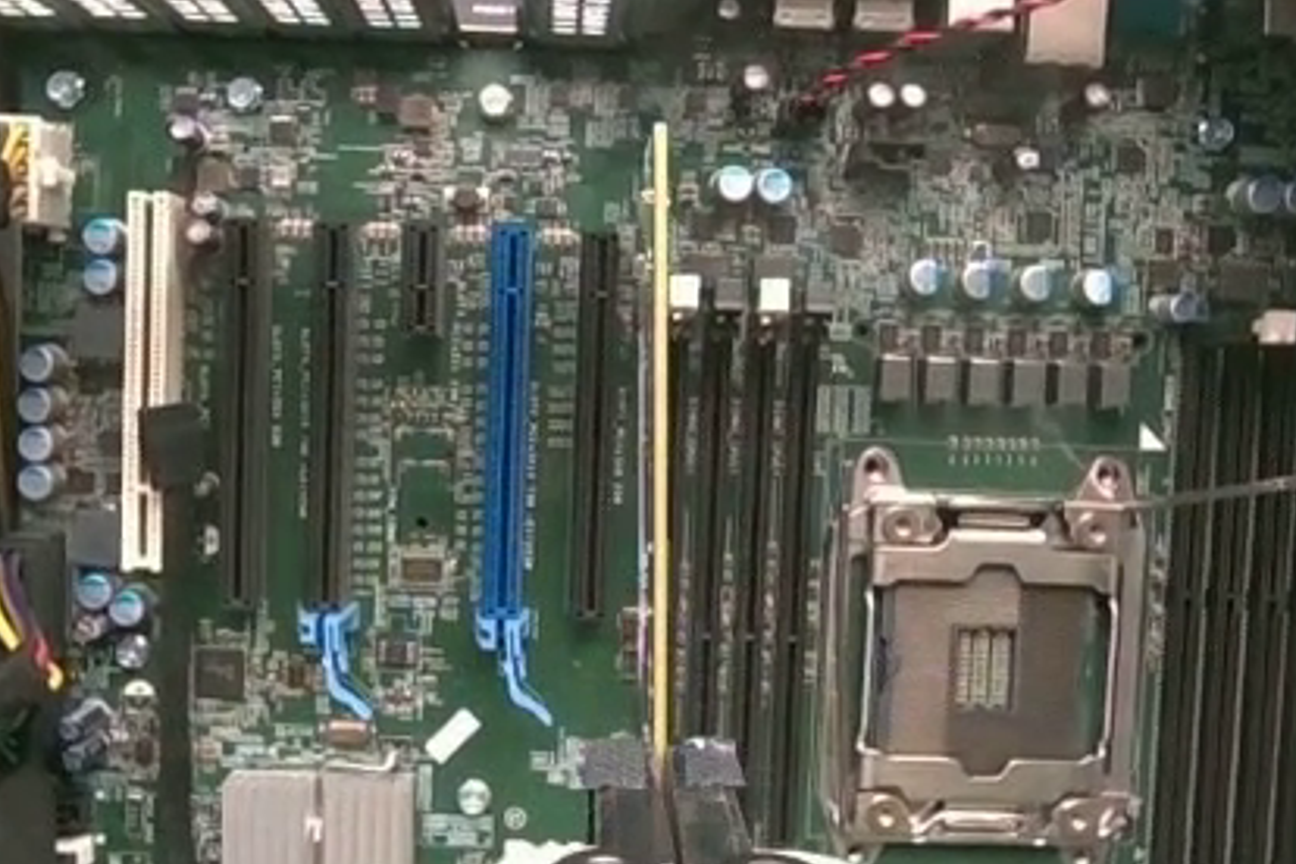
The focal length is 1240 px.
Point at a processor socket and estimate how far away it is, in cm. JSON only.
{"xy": [981, 615], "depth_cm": 29.3}
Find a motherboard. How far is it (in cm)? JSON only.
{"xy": [505, 411], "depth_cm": 28.4}
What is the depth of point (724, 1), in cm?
27.7
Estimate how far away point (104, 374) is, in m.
0.290
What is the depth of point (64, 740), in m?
0.287
